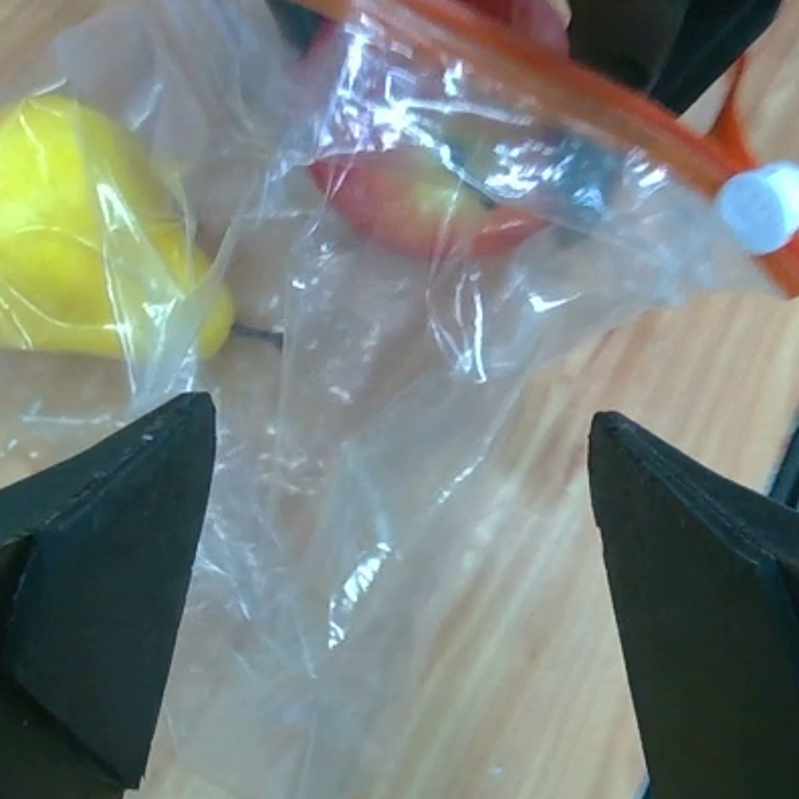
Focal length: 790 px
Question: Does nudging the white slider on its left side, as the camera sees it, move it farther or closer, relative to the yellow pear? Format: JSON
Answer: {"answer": "farther"}

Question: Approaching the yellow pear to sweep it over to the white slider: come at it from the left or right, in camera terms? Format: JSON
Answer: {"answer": "left"}

